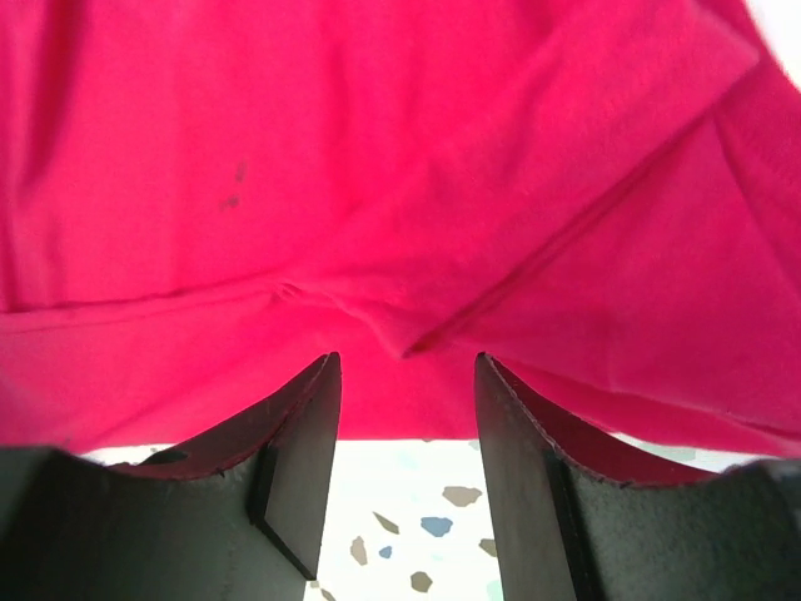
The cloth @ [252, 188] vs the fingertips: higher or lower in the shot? higher
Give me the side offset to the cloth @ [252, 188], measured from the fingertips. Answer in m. left: 0.076
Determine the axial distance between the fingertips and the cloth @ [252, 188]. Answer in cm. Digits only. 11.6
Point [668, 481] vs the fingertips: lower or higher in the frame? lower
